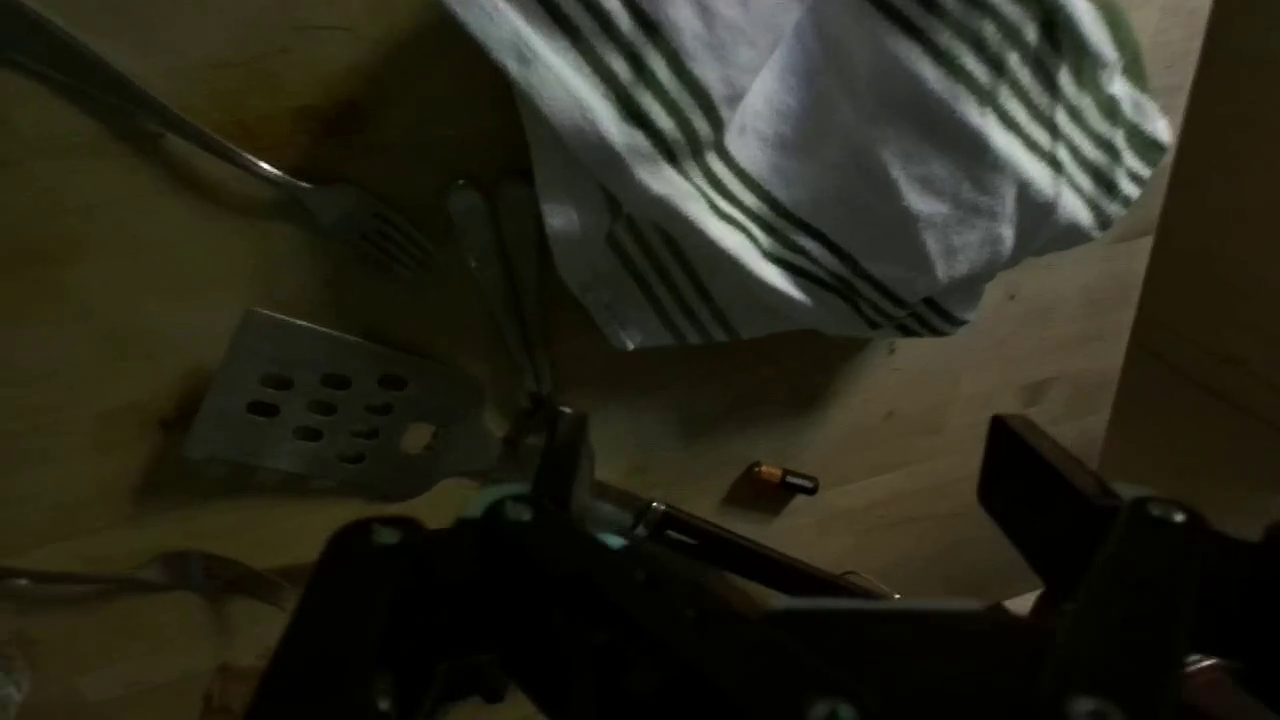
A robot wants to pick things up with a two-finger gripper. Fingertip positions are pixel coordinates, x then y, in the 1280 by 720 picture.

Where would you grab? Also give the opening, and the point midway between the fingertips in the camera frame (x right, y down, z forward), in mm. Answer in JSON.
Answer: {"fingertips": [[770, 493], [794, 453]], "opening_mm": 34, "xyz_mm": [91, 73, 484]}

